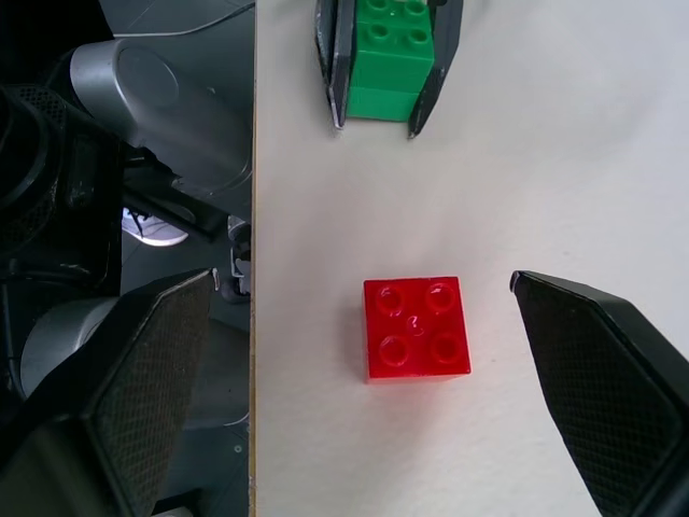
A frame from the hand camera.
Looking from the camera, how much further away is the spot at pixel (509, 217) than the spot at pixel (265, 456)? (Unit: meters)
Answer: About 0.036 m further away.
Looking from the camera, how much further away is the spot at pixel (80, 263) than the spot at pixel (536, 223)? (Unit: meters)
Answer: About 0.098 m further away.
Looking from the camera, how much further away is the spot at pixel (354, 203) than the spot at pixel (411, 55)? (Unit: meters)
Answer: About 0.027 m further away.
